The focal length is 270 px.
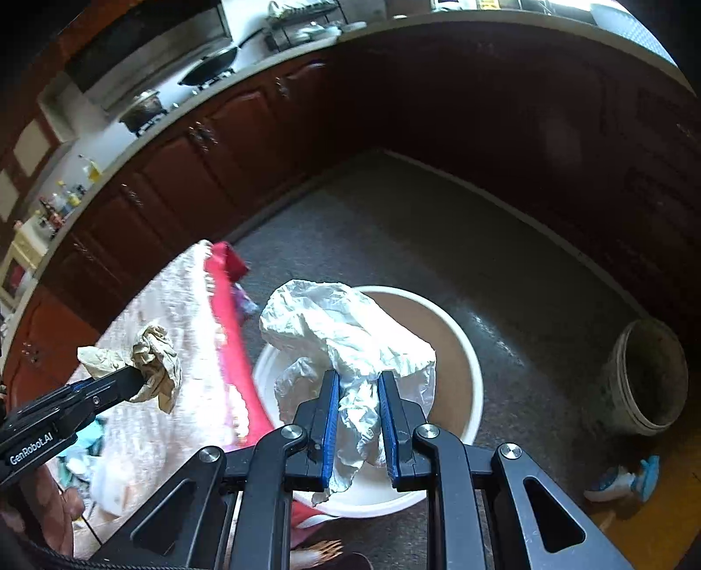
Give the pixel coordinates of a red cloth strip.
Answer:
(228, 307)

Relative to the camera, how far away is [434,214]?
1045mm

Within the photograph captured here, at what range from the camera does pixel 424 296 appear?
86.3 centimetres

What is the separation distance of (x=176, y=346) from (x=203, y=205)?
3.742 feet

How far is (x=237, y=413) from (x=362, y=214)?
3.640 ft

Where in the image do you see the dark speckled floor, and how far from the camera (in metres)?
[438,228], 1.001 metres

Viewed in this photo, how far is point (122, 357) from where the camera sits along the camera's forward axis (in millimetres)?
321

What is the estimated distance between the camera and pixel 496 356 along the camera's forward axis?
26.81 inches

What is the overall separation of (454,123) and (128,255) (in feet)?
5.292

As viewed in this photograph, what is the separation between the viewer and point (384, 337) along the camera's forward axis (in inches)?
5.54

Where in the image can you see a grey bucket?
[644, 377]

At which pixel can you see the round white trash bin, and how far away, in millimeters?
(460, 351), 282 millimeters

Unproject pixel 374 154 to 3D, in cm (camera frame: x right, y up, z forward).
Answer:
(13.4, 94.9, 144.1)

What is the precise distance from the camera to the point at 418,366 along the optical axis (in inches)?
5.30

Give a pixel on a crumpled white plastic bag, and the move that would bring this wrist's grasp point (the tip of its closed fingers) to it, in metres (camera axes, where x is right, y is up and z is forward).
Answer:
(346,333), offset (-0.004, 0.025, 0.009)

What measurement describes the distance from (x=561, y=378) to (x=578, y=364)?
77 mm

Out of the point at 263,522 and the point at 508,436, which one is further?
the point at 508,436

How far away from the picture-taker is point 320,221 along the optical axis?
1237 mm

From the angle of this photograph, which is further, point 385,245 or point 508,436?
point 385,245

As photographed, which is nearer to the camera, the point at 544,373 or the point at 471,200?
the point at 544,373

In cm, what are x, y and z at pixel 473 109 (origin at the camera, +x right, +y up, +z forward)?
(42.7, 71.1, 68.7)

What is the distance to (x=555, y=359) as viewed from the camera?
1.995 ft
